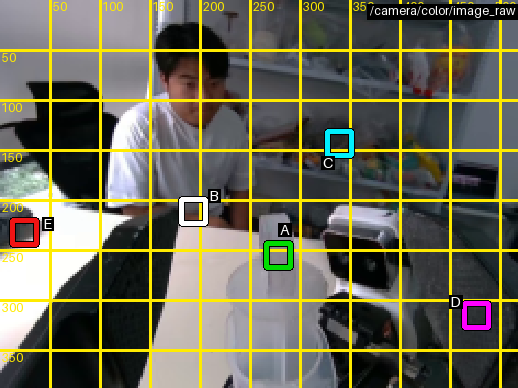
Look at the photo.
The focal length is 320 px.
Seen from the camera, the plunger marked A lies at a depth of 9.7 cm.
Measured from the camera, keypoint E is 56.6 cm away.
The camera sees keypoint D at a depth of 6.7 cm.
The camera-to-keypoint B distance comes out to 101.6 cm.
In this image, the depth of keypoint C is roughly 170.3 cm.
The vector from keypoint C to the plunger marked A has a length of 168.8 cm.
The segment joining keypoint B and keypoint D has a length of 98.2 cm.
